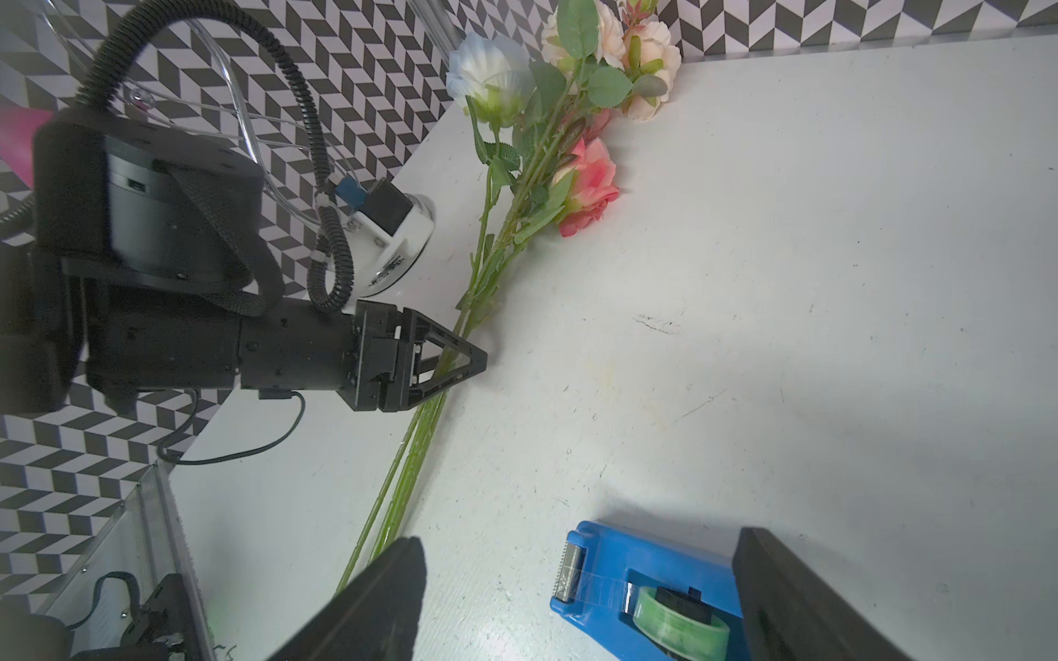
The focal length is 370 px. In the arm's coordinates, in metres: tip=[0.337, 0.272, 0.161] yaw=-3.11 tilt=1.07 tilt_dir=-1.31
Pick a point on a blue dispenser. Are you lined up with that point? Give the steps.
Blue dispenser: pixel (615, 563)
Where the gripper would land if lowered straight down: (645, 572)
Gap right in the picture ≈ -0.017 m
Gap up in the picture ≈ 0.005 m
Picture right, in the arm's axes = (cos(yaw), sin(yaw)) = (cos(-3.11), sin(-3.11)) = (-1.000, -0.032)
Picture up, in the arm's axes = (-sin(yaw), cos(yaw)) = (0.032, -1.000)
Move = gap right * picture right + gap up * picture up = -0.017 * (-1.000, -0.032) + 0.005 * (0.032, -1.000) = (0.017, -0.004) m
Goal = tip + move = (0.337, 0.272) + (0.017, -0.004) = (0.354, 0.268) m
Length of the move = sqrt(0.017^2 + (-0.004)^2) = 0.017 m
Lined up (within 0.02 m)? 0.017 < 0.02, so yes
